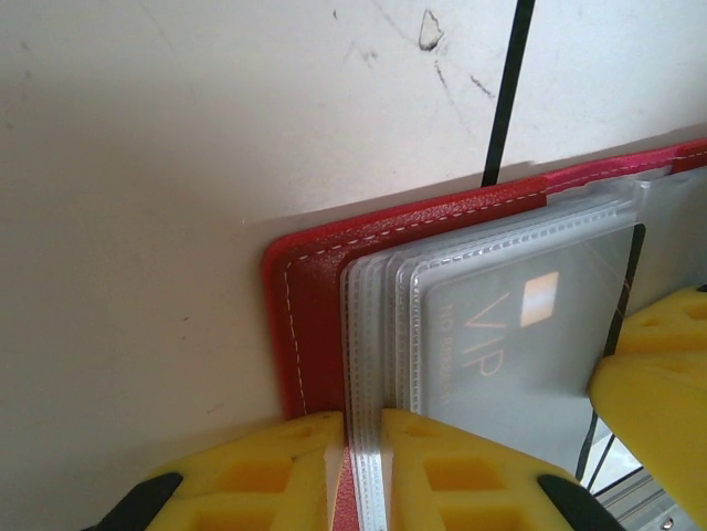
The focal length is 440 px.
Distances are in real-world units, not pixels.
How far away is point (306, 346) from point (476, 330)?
0.035 m

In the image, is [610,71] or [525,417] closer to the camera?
[610,71]

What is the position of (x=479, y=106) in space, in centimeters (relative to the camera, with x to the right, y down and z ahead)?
(2.2, -2.8, 7.5)

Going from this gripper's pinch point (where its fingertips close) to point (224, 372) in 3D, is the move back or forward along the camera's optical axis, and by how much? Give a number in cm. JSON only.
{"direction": "back", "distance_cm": 1.9}

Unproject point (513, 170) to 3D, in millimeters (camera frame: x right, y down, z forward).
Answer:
(32, -19, 85)

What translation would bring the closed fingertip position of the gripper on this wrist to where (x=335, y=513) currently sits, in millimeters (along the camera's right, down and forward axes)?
(-5, 21, 4)

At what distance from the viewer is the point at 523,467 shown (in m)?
0.065

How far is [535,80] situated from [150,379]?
83 millimetres

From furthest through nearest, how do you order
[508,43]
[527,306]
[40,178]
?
[527,306], [508,43], [40,178]

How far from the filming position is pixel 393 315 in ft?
0.254

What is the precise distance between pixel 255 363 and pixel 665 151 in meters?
0.106

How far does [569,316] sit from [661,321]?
3.3cm

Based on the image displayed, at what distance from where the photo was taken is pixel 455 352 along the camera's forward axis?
0.285 ft

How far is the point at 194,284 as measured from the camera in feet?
0.214

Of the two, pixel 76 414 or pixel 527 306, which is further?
pixel 527 306

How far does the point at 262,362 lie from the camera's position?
77 mm

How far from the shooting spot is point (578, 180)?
0.093 metres

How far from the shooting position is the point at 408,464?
0.217 ft

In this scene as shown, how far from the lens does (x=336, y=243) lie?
0.071 metres

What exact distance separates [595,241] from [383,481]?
6.8cm

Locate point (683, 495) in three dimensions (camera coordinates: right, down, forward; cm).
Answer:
(7.1, 4.8, 9.2)

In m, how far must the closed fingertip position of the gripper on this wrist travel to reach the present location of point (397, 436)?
0.021

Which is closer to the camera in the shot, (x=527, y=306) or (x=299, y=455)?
(x=299, y=455)

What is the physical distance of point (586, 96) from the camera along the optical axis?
8.6 cm

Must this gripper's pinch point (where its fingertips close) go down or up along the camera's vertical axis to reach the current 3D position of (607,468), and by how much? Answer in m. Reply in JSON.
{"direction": "down", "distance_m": 0.055}

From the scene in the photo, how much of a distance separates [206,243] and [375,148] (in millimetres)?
30

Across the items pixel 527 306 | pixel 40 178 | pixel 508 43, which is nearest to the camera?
pixel 40 178
